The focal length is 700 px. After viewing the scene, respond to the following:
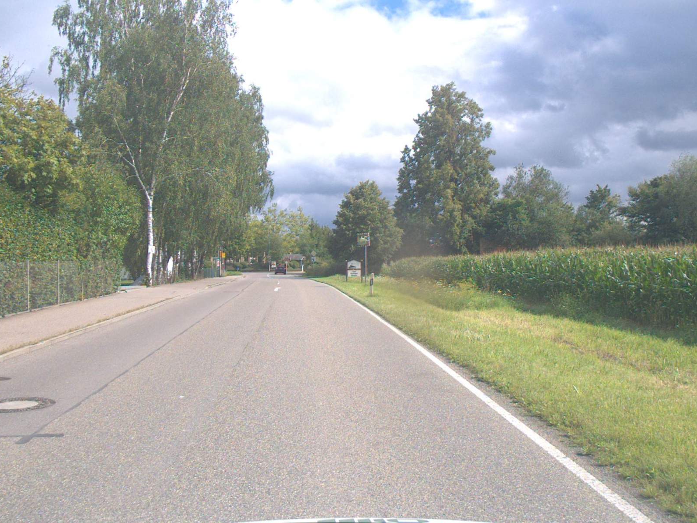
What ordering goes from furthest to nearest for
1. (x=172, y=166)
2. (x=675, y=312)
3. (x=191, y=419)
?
(x=172, y=166)
(x=675, y=312)
(x=191, y=419)

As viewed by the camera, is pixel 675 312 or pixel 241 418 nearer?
pixel 241 418

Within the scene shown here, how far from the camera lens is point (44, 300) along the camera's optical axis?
20.0 meters

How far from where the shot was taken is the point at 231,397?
783 centimetres

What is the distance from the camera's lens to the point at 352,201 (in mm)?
77920

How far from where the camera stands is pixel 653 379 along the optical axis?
9263 millimetres

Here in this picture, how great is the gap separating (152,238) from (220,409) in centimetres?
3151

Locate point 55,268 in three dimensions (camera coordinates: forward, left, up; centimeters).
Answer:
(2076, 869, -20)

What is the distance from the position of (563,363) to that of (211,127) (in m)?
31.3

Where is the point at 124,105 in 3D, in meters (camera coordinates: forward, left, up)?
(35.30, 11.33, 7.51)

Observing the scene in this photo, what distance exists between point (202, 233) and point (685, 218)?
189 feet

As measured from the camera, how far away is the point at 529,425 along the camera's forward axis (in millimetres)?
6649

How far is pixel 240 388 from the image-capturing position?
8.32 m

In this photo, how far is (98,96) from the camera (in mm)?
34244

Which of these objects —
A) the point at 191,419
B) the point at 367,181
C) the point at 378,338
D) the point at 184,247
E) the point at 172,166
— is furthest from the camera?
the point at 367,181

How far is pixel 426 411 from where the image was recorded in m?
7.13

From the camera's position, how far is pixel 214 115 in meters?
38.2

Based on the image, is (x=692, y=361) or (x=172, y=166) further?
(x=172, y=166)

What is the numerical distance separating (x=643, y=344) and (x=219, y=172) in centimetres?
2930

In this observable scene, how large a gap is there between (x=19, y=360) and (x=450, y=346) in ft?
22.0

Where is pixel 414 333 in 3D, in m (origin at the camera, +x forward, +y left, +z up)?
(14.62, -1.37, -1.43)

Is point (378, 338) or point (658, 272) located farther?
point (658, 272)

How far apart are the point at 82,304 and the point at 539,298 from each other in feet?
54.8
